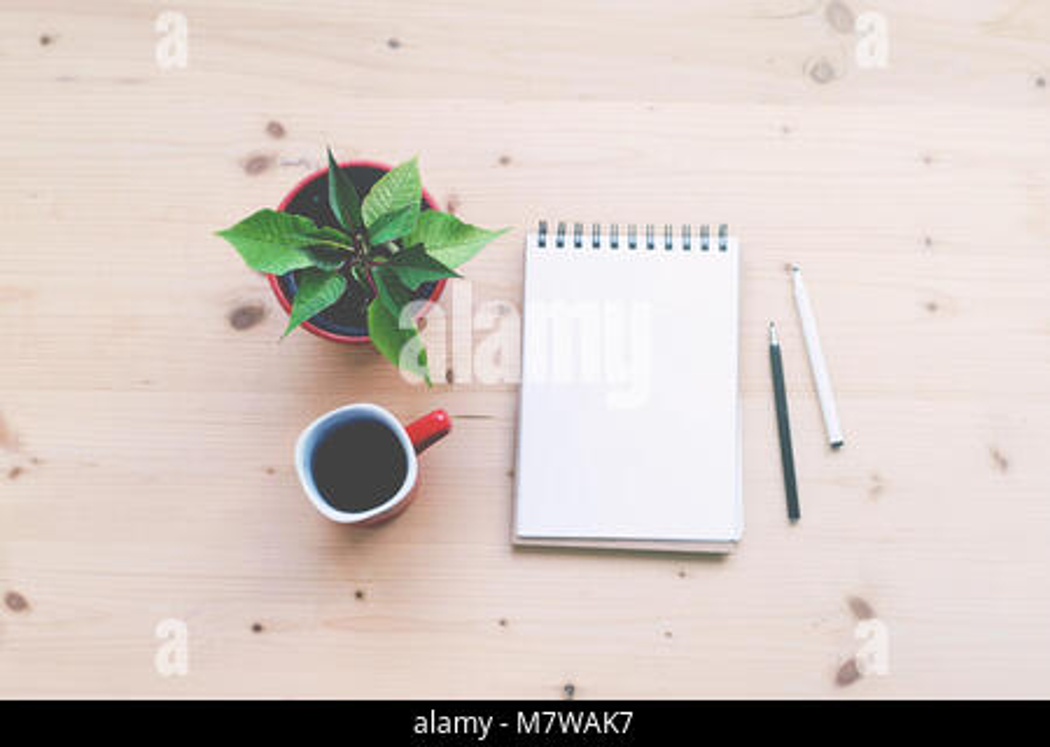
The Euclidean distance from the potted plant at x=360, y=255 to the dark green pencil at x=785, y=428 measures 31.1 cm.
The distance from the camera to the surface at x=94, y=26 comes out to 77.2 cm.
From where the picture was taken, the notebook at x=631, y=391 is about 74.3 cm away.
